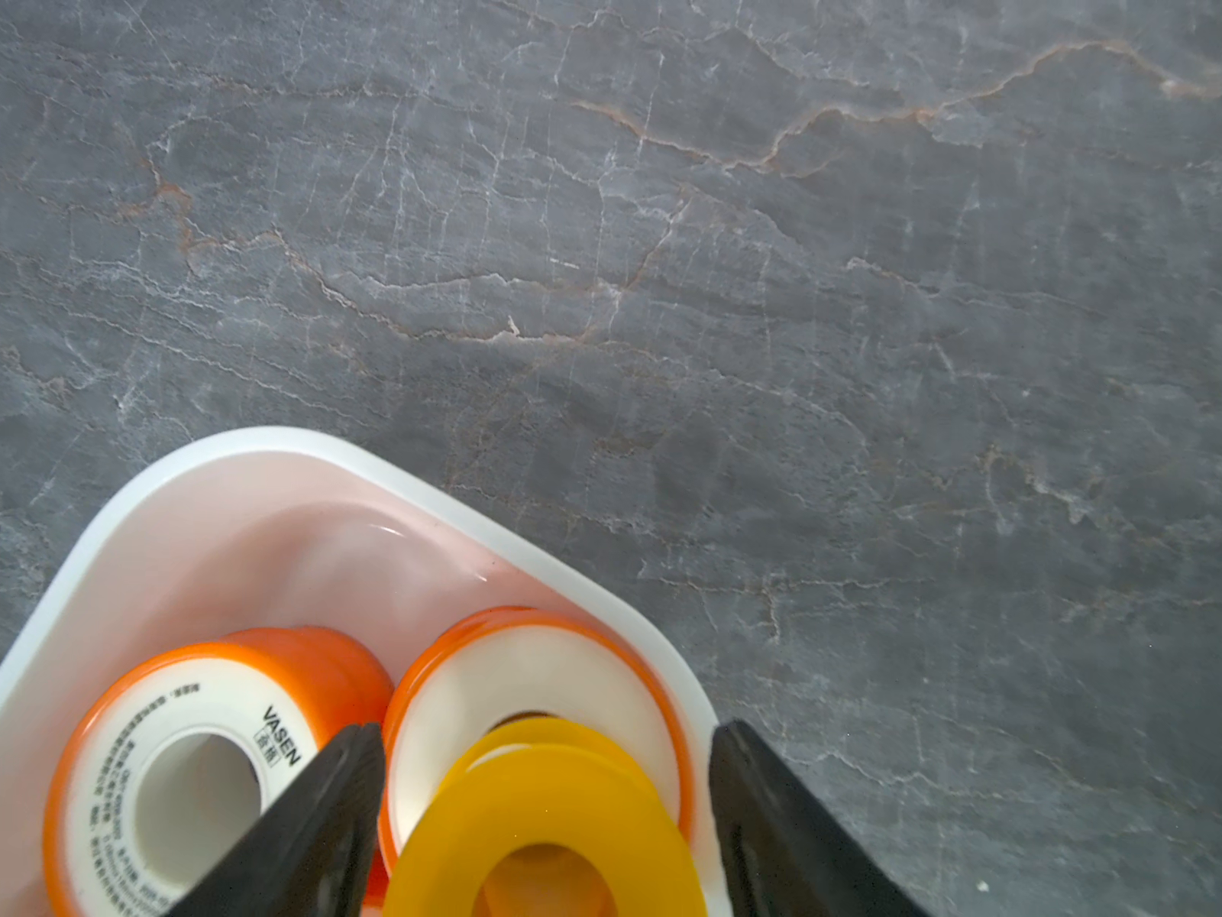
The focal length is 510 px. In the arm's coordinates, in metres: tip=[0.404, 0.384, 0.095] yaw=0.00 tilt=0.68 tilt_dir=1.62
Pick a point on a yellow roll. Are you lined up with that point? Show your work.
Yellow roll: pixel (541, 824)
Going straight down, the gripper lands at: (548, 748)
Gap right in the image ≈ -0.001 m
Gap up in the image ≈ -0.011 m
Image right, in the arm's axes = (cos(yaw), sin(yaw)) = (cos(0.00), sin(0.00)) = (1.000, 0.000)
Image up, in the arm's axes = (-sin(yaw), cos(yaw)) = (0.000, 1.000)
Move = gap right * image right + gap up * image up = -0.001 * (1.000, 0.000) + (-0.011) * (0.000, 1.000) = (-0.001, -0.011) m
Target = tip + move = (0.404, 0.384) + (-0.001, -0.011) = (0.403, 0.373) m
Length of the move = sqrt((-0.001)^2 + (-0.011)^2) = 0.011 m
Lined up (within 0.02 m)? 0.011 < 0.02, so yes
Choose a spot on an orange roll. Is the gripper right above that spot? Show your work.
Orange roll: pixel (525, 659)
Going straight down, the gripper lands at: (548, 748)
Gap right in the image ≈ -0.007 m
Gap up in the image ≈ 0.011 m
Image right, in the arm's axes = (cos(yaw), sin(yaw)) = (cos(0.00), sin(0.00)) = (1.000, 0.000)
Image up, in the arm's axes = (-sin(yaw), cos(yaw)) = (0.000, 1.000)
Move = gap right * image right + gap up * image up = -0.007 * (1.000, 0.000) + 0.011 * (0.000, 1.000) = (-0.007, 0.011) m
Target = tip + move = (0.404, 0.384) + (-0.007, 0.011) = (0.397, 0.395) m
Length of the move = sqrt((-0.007)^2 + 0.011^2) = 0.013 m
Lined up (within 0.02 m)? 0.013 < 0.02, so yes
